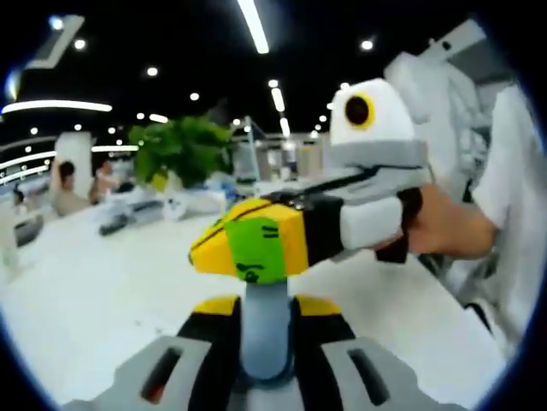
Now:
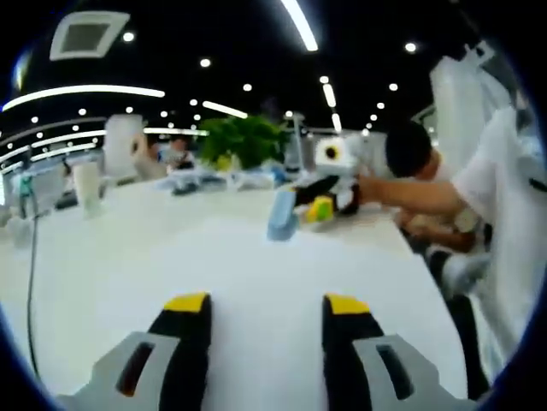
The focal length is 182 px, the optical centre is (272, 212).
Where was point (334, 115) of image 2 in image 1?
[282, 119]
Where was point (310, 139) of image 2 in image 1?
[259, 147]
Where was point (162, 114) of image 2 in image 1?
[110, 130]
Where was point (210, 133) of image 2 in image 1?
[143, 145]
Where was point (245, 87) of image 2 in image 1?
[192, 97]
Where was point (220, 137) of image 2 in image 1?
[153, 149]
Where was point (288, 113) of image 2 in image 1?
[235, 121]
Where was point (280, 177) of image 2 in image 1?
[233, 194]
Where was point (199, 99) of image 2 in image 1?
[146, 112]
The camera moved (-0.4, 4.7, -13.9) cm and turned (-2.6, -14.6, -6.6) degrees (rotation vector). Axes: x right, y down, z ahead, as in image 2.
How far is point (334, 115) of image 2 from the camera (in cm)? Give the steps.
Same point in image 1: (282, 119)
Lens distortion: too large to triangulate
Depth ≈ 474.0 cm
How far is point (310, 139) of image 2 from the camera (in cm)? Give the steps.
Same point in image 1: (259, 147)
Lens distortion: small
Without the rotation = (259, 147) rotated by (2.6, 14.6, 6.6) degrees = (314, 138)
Disparity in x = 314 - 310 = 4 px, too small to triangulate
Depth ≈ 518.5 cm
